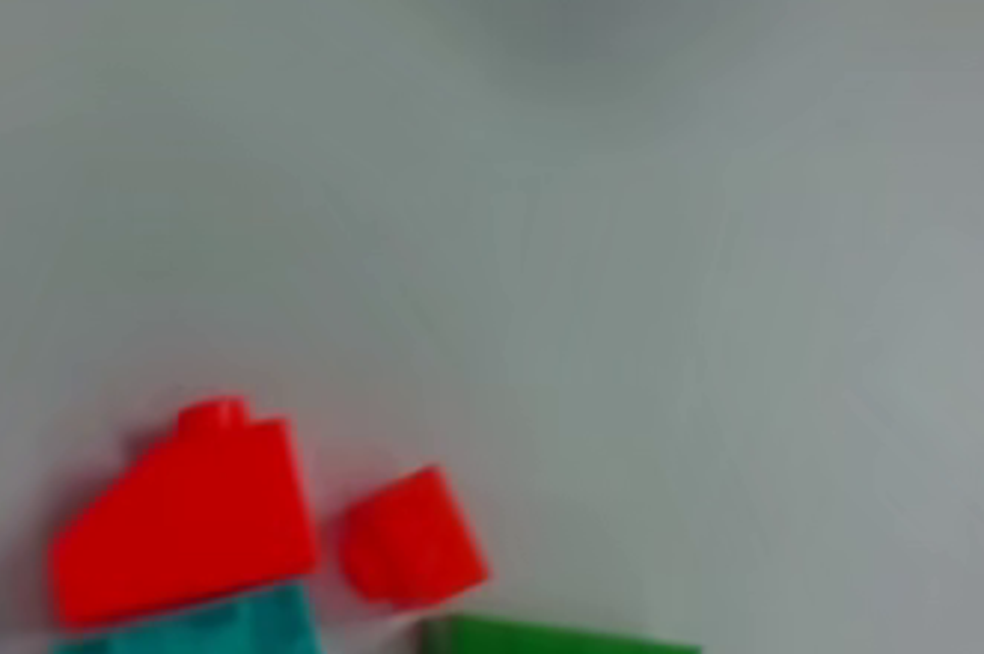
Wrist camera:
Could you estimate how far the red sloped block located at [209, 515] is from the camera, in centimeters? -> 21.8 cm
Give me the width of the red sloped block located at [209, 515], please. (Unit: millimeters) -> 19 mm
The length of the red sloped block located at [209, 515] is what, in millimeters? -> 30 mm
